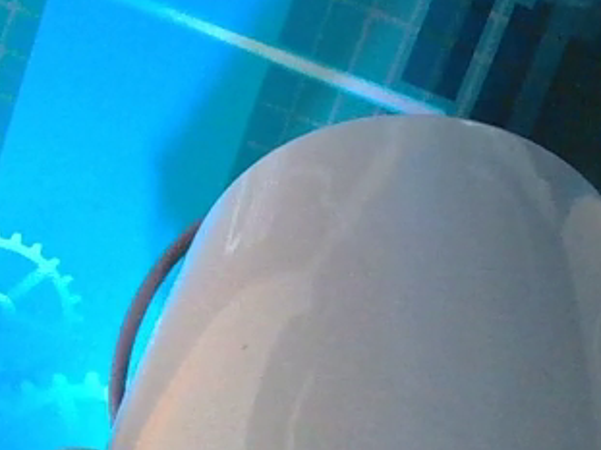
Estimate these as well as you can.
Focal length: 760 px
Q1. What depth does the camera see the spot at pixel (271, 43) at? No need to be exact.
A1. Estimated at 66 cm.

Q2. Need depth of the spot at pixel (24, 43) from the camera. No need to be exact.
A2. Close to 67 cm.

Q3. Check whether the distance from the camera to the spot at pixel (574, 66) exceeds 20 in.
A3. yes

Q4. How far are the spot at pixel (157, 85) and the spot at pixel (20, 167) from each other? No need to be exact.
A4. Just about 14 cm.

